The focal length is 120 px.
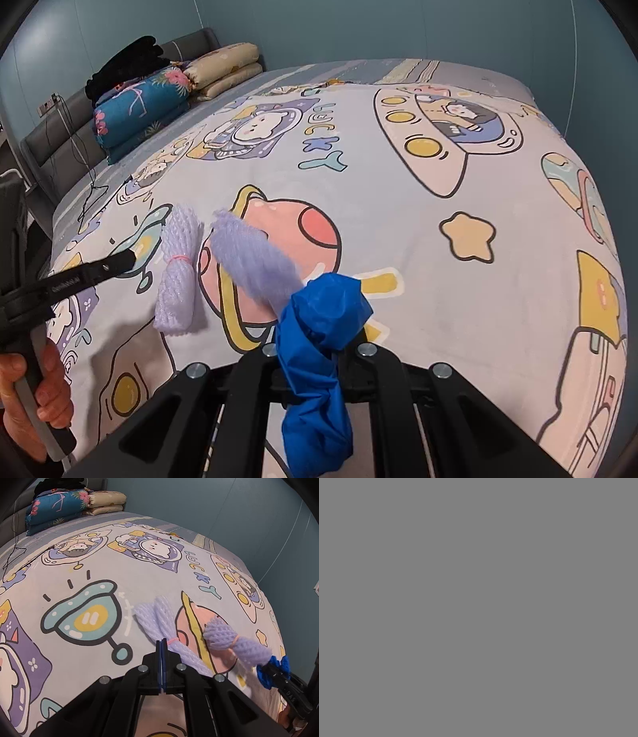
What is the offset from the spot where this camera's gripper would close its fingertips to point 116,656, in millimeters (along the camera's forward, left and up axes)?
(21, 58, -23)

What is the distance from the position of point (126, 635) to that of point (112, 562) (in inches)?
7.86

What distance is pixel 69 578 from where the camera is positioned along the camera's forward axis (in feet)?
0.677

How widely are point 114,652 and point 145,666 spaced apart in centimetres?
9.3

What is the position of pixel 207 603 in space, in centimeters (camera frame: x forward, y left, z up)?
(27.3, -11.3, 2.3)

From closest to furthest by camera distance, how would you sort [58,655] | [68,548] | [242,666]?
[58,655] → [242,666] → [68,548]

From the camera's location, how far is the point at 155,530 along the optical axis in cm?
61.9

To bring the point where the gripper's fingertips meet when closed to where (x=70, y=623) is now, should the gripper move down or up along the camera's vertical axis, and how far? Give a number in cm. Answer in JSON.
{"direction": "up", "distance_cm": 1.9}

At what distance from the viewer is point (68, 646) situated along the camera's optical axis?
0.133 metres

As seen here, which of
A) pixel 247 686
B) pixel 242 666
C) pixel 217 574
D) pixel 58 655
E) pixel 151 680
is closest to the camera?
pixel 151 680

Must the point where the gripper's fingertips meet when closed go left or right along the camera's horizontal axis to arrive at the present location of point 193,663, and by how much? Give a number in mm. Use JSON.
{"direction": "right", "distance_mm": 44}

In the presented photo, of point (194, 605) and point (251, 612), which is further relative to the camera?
point (251, 612)

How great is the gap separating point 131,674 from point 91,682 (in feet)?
0.308

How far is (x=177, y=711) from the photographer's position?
120mm

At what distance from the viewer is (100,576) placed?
230 millimetres

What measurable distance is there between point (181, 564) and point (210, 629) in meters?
0.245

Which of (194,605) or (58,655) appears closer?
(58,655)

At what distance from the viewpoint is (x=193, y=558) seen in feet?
1.349

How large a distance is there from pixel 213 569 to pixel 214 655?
321mm

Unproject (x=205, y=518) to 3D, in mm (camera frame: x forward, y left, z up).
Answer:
(988, -506, 1059)

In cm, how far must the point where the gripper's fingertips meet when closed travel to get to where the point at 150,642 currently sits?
5.0

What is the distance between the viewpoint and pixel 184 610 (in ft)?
0.749

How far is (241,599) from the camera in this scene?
1.056ft

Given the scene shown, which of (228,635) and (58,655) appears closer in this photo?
(58,655)

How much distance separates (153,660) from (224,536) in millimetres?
1498

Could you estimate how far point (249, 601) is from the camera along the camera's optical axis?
0.326 m

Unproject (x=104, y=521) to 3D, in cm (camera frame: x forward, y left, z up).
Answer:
(67.4, 42.0, 70.2)
